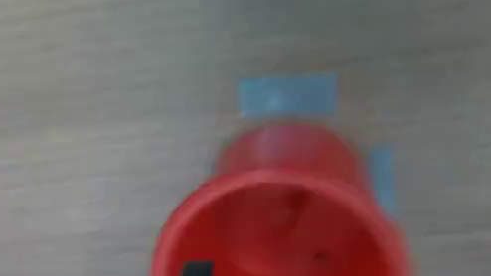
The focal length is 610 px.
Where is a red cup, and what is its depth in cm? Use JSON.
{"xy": [289, 225], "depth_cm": 29.2}
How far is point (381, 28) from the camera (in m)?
0.268
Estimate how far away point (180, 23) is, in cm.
27.6
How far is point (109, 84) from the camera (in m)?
0.288
